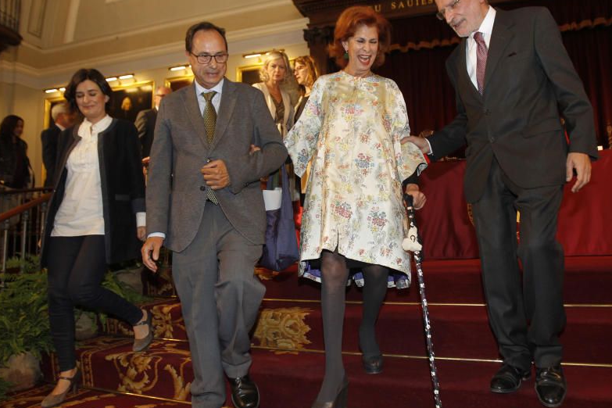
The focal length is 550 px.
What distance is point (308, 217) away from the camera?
2.52 meters

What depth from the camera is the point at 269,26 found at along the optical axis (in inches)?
362

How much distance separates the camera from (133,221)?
10.8 ft

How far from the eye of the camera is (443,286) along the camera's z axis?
3449 millimetres

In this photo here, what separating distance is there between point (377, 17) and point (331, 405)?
1.79 m

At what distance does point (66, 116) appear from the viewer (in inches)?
244

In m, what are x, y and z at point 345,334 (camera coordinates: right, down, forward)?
(0.23, 0.76, 3.19)

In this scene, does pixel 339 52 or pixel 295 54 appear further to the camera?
pixel 295 54

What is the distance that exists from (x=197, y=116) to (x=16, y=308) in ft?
7.34

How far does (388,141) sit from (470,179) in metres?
0.42

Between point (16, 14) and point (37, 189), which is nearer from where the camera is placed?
point (37, 189)

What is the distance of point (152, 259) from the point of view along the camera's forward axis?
2.56 m

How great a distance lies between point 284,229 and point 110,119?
4.87 ft

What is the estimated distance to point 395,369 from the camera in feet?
9.05

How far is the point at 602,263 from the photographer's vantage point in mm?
3532

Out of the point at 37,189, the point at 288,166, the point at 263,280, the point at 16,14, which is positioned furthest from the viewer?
the point at 16,14

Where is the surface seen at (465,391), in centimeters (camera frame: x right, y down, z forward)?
(69, 81, 234)

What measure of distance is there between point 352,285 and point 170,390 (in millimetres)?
1276

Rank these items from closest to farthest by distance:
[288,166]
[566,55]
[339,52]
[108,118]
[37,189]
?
[566,55]
[339,52]
[108,118]
[288,166]
[37,189]

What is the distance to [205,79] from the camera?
266cm

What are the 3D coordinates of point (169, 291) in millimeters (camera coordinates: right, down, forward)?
(-1164, 742, 4736)

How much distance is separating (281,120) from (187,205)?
2.34m

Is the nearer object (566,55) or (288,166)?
(566,55)
